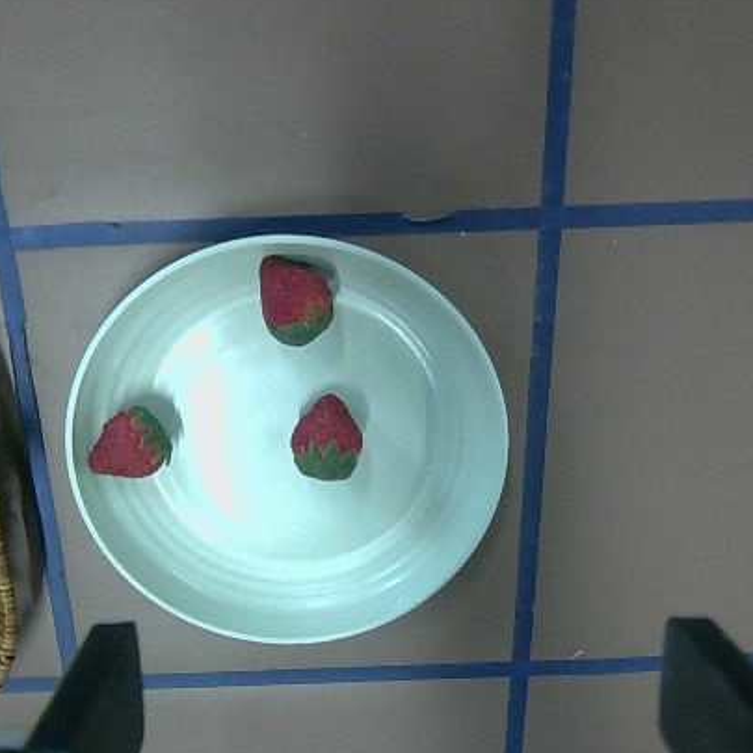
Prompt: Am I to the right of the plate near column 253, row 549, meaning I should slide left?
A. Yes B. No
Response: A

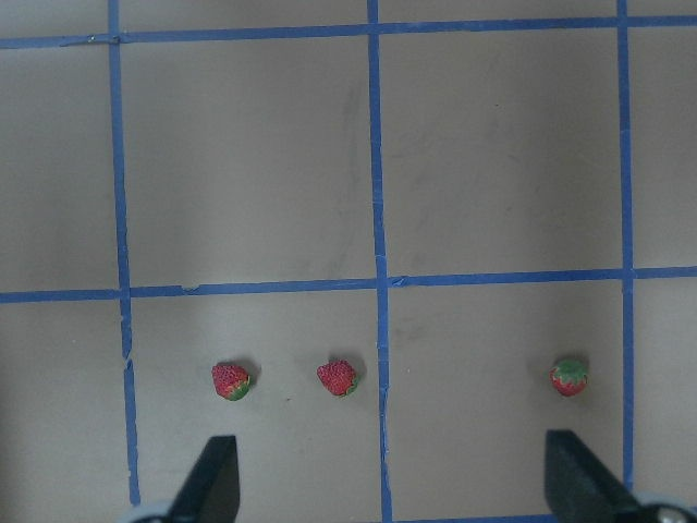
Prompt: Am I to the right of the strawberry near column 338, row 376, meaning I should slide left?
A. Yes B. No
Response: A

